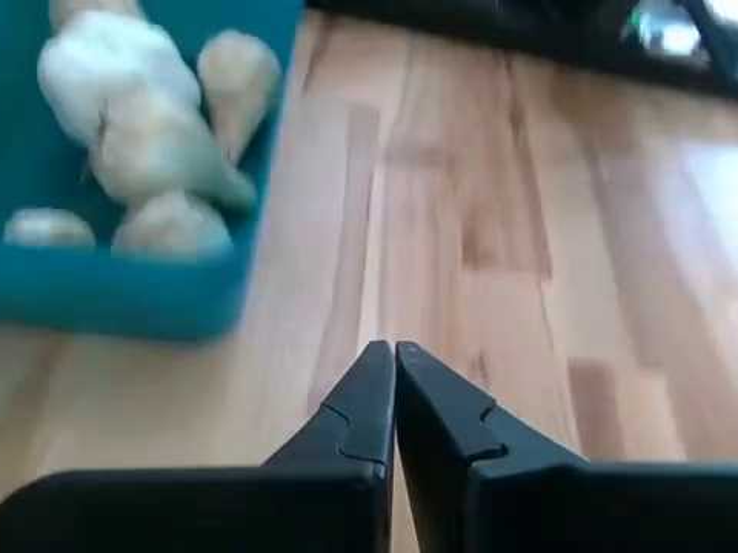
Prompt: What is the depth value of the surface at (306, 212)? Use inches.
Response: 8.9 inches

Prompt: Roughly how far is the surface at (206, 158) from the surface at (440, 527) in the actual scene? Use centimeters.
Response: 15.7 centimeters

